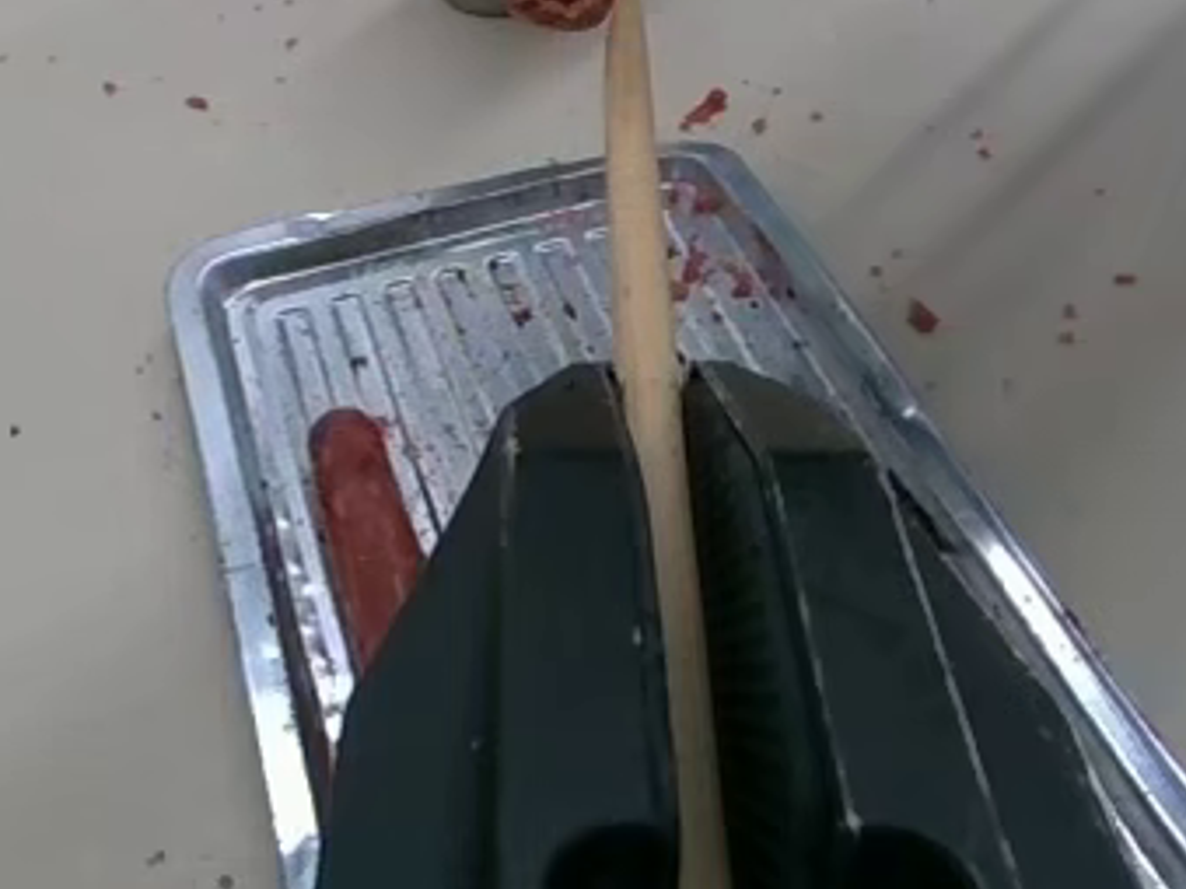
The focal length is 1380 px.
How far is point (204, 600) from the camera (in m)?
0.25
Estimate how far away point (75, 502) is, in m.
0.27
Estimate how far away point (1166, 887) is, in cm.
19.3
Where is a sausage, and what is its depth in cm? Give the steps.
Location: (372, 547)
Edge pixels: (326, 546), (415, 528)
Size in pixels = √((415 − 326)² + (546 − 528)²) = 91 px
Physical size ≈ 1.6 cm
Distance = focal length × physical size ÷ size in pixels = 1380 × 1.6 ÷ 91 = 24.3 cm
